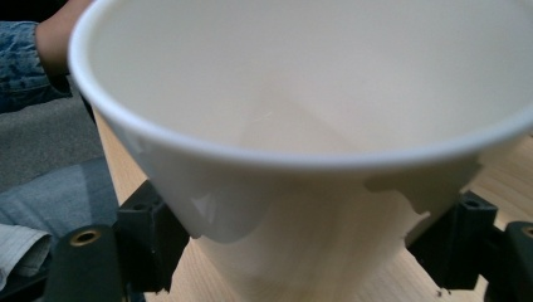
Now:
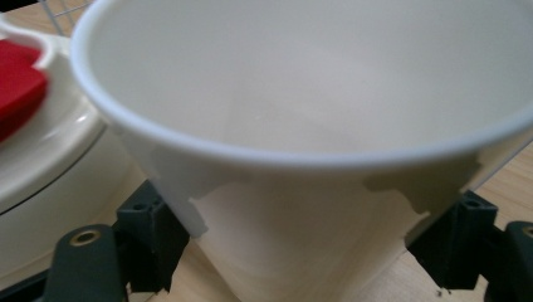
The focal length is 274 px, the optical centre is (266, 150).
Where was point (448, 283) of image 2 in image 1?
on the gripper
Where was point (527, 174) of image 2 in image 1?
out of view
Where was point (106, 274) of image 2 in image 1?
on the gripper
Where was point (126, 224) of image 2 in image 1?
on the gripper
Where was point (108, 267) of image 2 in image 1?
on the gripper
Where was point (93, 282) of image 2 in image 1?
on the gripper
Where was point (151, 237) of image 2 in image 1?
on the gripper
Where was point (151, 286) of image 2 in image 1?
on the gripper
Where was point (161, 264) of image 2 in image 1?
on the gripper
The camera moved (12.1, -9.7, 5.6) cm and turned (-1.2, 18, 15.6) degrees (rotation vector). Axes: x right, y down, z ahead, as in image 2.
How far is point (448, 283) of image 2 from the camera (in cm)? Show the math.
Match in image 1: it moves with the camera, so can't triangulate
Depth by eye ≈ 7.3 cm
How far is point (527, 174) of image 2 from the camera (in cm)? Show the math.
Match in image 1: out of view, so can't triangulate
Depth by eye ≈ 25.0 cm
